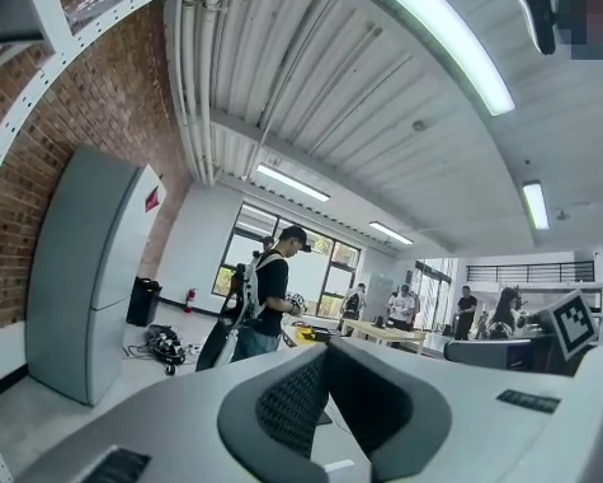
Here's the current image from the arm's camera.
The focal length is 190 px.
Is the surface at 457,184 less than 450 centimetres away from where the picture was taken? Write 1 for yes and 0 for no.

1

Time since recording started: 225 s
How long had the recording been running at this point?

225 seconds

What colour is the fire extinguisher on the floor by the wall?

The fire extinguisher is red.

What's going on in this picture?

A wide-angle view past a gripper's dark jaws shows several people standing around a bright workshop-like room with tables, large windows and a tall fridge-like cabinet by a brick wall.

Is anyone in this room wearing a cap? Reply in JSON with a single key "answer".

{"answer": "yes"}

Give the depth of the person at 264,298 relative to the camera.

122 centimetres

